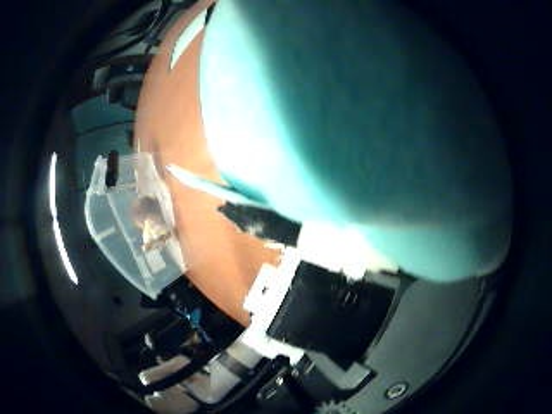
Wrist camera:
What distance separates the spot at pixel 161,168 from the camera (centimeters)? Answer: Approximately 20.9 centimeters
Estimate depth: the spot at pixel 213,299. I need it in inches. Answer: Approximately 13.0 inches
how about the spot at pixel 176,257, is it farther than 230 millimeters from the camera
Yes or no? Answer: Yes
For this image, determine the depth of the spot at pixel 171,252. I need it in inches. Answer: Approximately 11.2 inches
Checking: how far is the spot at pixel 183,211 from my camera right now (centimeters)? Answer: Approximately 18.7 centimeters
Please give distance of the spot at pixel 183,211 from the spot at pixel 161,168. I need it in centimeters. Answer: Approximately 12.3 centimeters
